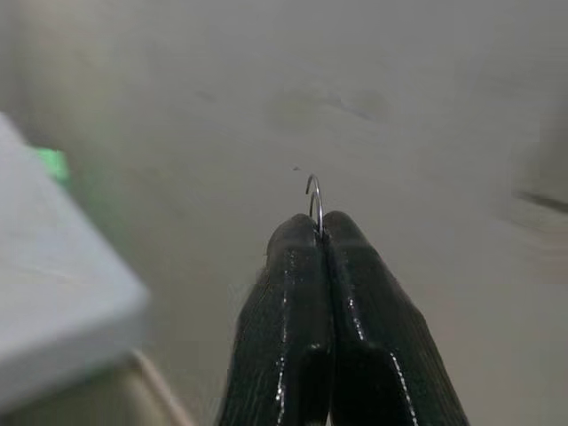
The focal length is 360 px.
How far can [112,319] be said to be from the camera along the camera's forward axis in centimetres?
27.6

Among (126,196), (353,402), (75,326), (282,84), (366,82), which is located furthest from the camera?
(126,196)

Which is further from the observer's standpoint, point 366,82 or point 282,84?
point 282,84

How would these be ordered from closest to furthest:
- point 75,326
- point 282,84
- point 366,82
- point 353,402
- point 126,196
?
point 353,402, point 75,326, point 366,82, point 282,84, point 126,196

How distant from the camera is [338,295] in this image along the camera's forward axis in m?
0.066

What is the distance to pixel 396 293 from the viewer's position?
66 mm

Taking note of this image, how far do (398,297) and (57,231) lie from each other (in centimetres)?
40.8

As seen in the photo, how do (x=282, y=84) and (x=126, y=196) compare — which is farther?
(x=126, y=196)

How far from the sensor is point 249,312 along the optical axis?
6.4 cm

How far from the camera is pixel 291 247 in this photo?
0.075 metres

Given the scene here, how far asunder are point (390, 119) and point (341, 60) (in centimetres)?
9.3

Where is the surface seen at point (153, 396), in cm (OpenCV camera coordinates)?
(-34.3, 50.2, 95.2)

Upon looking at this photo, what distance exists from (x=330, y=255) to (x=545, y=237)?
0.932ft

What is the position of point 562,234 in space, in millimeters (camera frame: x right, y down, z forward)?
(212, 21, 272)

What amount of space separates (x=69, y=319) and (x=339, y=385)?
271 mm

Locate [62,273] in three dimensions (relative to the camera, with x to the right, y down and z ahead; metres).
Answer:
(-0.193, 0.058, 0.314)

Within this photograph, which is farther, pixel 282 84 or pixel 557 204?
pixel 282 84

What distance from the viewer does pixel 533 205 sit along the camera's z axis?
0.282m

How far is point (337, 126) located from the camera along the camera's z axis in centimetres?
41.6

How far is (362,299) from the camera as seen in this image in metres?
0.063

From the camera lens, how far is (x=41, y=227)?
0.383 meters

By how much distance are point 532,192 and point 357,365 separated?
11.47 inches

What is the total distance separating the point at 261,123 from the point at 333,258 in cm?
46.5
